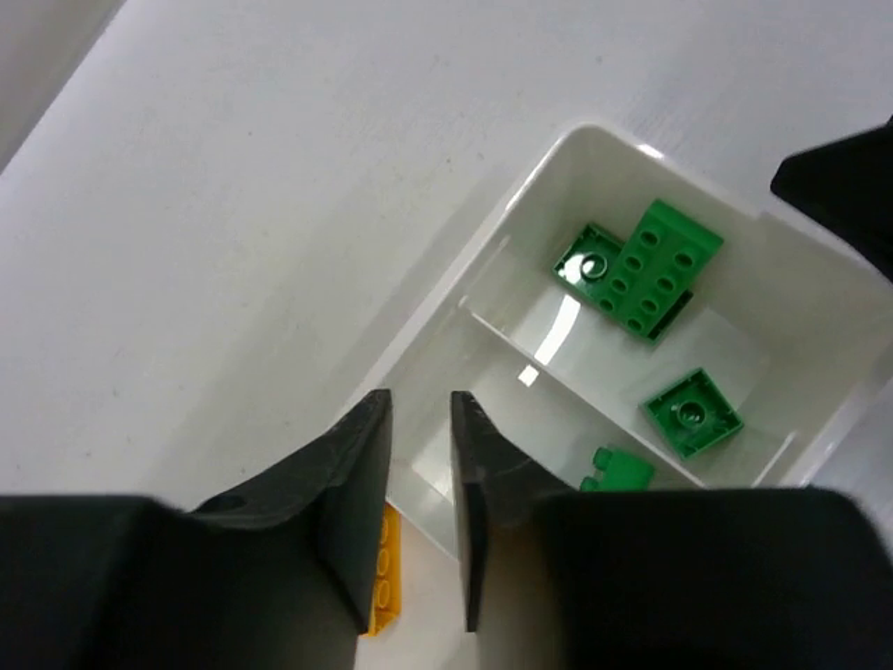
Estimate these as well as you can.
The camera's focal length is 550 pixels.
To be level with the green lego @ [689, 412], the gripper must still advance 56 mm.
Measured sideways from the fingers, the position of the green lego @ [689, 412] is 121 mm to the right.
